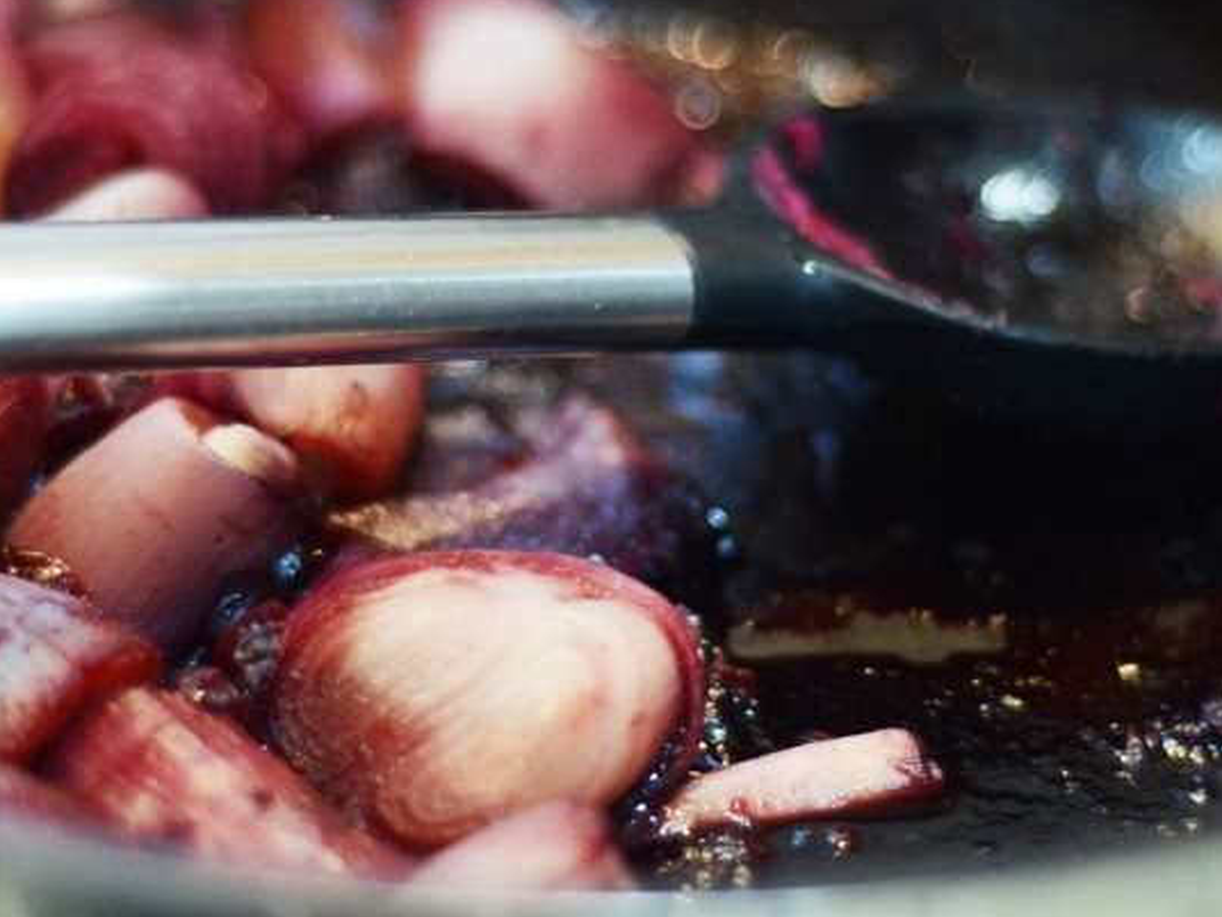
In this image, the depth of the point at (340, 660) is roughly 23.0cm.
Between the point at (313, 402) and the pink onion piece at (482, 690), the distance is 5.0cm.
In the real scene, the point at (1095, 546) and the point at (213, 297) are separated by 11.2cm, point to point.
